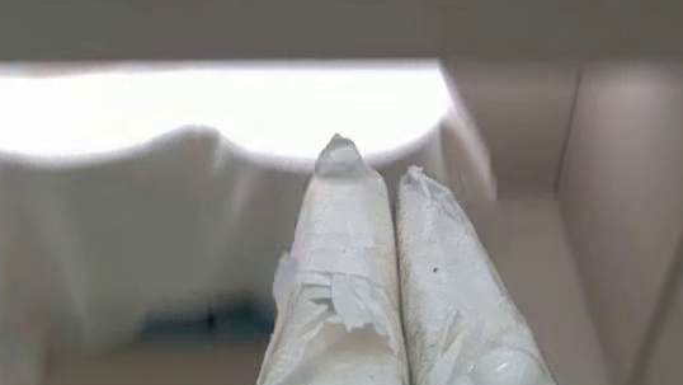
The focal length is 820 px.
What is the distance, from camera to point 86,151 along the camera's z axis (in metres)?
0.786

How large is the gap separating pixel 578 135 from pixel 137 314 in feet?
1.864

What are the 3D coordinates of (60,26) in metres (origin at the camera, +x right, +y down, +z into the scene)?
(-0.195, -0.114, 0.575)

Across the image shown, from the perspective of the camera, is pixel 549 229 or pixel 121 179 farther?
pixel 549 229

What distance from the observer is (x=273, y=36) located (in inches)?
23.01

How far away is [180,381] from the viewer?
2.879 feet

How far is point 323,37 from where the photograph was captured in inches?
23.04

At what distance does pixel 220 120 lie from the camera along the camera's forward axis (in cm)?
80.0

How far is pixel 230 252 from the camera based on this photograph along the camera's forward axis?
0.827 meters

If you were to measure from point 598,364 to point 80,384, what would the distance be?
0.569 m

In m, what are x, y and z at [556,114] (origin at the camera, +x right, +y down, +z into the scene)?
(0.270, -0.096, 1.057)

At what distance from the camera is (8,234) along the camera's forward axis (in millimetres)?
822

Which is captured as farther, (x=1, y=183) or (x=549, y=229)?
(x=549, y=229)

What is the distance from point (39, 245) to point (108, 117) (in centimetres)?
14.8

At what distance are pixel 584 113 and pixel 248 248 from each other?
1.477ft

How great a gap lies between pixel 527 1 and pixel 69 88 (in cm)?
49.0

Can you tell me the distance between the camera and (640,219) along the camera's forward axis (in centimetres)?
81.2

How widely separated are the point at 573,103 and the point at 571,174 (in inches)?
3.47

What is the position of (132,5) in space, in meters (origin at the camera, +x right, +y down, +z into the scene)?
(-0.142, -0.126, 0.567)

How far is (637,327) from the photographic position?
81.2cm
